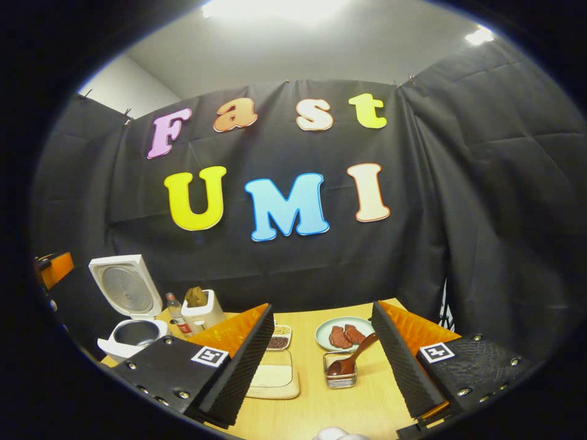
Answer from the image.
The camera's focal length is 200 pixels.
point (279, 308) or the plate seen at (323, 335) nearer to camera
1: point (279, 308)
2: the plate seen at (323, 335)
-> 2
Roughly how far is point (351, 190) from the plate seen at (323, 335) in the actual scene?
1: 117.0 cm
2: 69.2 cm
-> 2
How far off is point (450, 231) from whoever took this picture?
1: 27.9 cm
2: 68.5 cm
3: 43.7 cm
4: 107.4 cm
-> 2
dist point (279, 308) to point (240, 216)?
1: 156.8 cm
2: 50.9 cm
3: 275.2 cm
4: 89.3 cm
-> 2
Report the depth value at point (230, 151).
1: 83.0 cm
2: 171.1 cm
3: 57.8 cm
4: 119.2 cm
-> 1
